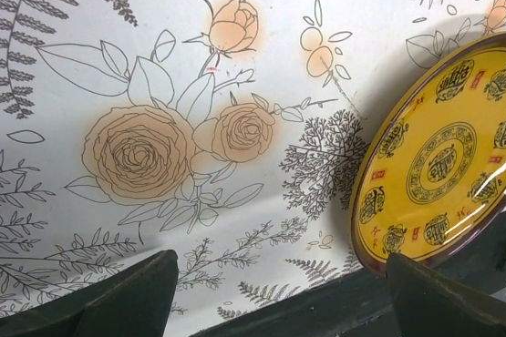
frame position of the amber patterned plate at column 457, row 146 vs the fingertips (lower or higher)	higher
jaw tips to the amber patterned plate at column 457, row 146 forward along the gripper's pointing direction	8.8 cm
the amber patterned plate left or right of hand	right
